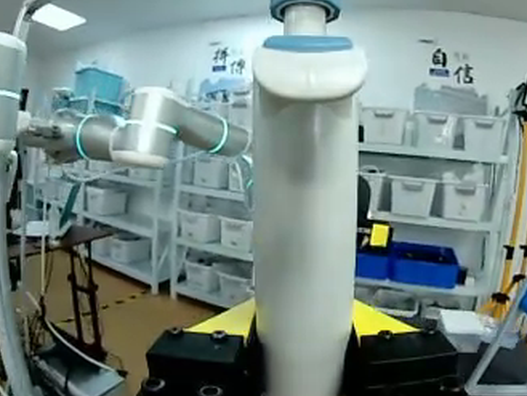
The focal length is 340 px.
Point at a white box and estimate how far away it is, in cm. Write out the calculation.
Location: (410, 193)
Endpoints: (391, 196), (433, 196)
Span in the image = 433 - 391 = 42 px
Physical span ≈ 25.1 cm
Depth = focal length * physical span / span in the image = 340 * 25.1 / 42 = 203.2 cm
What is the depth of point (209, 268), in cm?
247.4
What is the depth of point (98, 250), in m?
2.905
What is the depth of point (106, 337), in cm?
171.1
